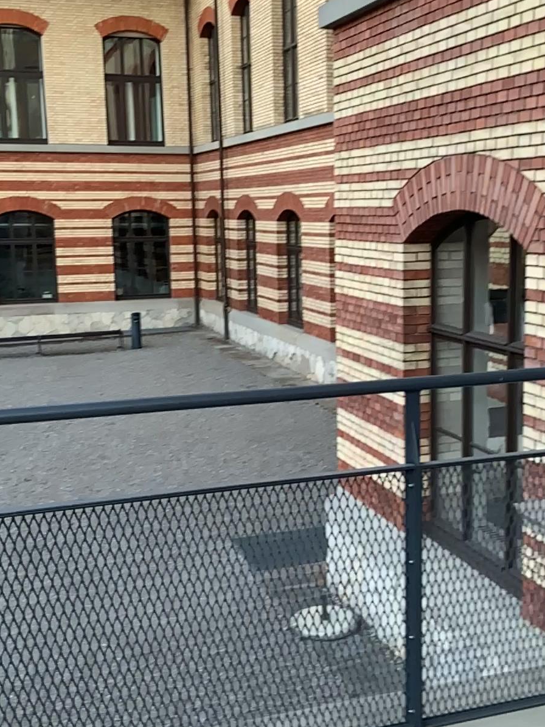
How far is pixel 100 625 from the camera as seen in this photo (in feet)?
7.09

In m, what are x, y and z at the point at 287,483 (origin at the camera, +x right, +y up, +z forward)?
(0.03, -0.28, 2.24)

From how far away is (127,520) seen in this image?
2.14m

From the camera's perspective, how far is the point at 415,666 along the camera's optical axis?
94.4 inches

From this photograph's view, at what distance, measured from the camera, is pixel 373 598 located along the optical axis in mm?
2356

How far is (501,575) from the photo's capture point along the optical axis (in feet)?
8.07

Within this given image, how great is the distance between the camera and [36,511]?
2069mm

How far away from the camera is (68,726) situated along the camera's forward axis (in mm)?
2180

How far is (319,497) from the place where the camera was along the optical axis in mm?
2273

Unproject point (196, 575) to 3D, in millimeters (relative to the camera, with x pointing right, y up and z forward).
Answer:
(-172, -479, 2209)

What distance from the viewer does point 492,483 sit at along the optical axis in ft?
7.96
